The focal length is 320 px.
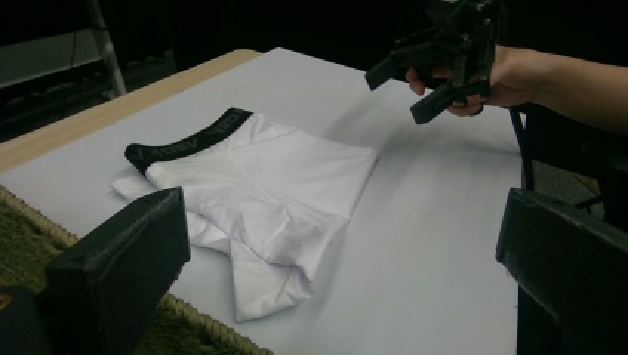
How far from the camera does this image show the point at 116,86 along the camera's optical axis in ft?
5.606

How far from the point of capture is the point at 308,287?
0.252 m

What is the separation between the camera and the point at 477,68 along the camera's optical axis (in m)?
0.310

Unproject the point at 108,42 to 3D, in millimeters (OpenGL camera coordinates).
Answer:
(-1017, 673, -1580)

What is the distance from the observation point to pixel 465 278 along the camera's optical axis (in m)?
0.287

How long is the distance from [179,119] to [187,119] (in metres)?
0.010

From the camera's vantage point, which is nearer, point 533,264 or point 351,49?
point 533,264

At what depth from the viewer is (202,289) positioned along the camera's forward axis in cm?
26.1

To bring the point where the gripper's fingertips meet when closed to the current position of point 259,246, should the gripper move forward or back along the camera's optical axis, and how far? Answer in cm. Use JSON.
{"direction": "forward", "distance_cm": 17.0}

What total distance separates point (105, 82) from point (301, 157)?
204.2 centimetres

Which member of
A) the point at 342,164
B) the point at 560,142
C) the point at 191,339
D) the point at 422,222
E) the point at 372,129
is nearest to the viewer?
the point at 191,339

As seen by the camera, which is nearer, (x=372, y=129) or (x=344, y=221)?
(x=344, y=221)

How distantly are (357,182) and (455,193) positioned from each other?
0.386 feet

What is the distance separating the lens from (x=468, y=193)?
1.242 ft

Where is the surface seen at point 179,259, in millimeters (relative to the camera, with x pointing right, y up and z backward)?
(-36, -22, -86)

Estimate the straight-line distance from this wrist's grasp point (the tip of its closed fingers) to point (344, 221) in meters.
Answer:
0.210

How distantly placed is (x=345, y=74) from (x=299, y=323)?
0.488 m

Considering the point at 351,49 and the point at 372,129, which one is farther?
the point at 351,49

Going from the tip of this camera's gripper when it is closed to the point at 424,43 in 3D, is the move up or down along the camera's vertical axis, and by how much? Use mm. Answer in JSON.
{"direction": "up", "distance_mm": 162}

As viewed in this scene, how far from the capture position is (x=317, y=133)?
0.450 metres

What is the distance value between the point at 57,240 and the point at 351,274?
8.32 inches

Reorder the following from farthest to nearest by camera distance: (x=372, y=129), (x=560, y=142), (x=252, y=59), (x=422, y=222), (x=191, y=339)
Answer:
1. (x=560, y=142)
2. (x=252, y=59)
3. (x=372, y=129)
4. (x=422, y=222)
5. (x=191, y=339)

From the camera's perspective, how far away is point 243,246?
0.280 meters

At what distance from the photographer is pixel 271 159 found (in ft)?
1.267

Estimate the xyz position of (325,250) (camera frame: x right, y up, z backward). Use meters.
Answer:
(0.009, -0.061, -0.269)

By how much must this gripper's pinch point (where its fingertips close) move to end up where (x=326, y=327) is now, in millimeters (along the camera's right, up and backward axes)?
(0, -107, -131)

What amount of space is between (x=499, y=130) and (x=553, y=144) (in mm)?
1083
